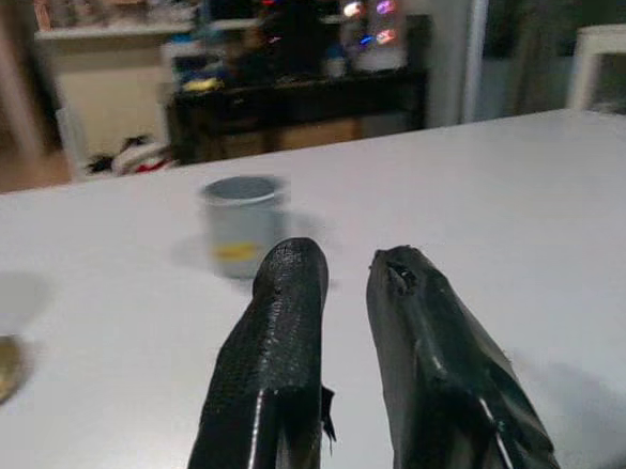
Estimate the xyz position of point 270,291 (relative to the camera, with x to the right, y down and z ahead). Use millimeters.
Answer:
(-8, 10, 77)

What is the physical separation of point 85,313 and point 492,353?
1.302ft

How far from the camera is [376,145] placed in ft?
2.931

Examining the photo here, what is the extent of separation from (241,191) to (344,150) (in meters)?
0.467

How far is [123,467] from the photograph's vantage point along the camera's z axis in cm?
24.9

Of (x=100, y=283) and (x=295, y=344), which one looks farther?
(x=100, y=283)

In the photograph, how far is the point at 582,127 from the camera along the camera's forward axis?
0.940 metres

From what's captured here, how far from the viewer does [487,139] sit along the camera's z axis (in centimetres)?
90.0

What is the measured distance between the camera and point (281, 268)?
8.4cm

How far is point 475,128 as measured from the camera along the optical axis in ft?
3.173

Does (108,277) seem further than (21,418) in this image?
Yes

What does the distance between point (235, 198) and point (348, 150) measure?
1.539 ft

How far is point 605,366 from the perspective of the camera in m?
0.300

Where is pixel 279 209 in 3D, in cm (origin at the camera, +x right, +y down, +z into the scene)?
(-3.2, -2.4, 41.9)

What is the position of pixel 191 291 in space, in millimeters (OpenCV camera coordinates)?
(-114, 53, 408)

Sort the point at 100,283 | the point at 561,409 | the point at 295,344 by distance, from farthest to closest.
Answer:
the point at 100,283 > the point at 561,409 > the point at 295,344

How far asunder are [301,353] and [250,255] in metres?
0.354

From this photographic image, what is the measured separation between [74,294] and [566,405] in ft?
1.358

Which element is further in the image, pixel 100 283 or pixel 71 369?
pixel 100 283

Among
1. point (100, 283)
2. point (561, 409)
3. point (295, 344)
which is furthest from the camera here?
point (100, 283)

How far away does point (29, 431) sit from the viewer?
0.274 metres

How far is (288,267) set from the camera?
0.084 m

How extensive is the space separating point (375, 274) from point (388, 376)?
0.93 inches
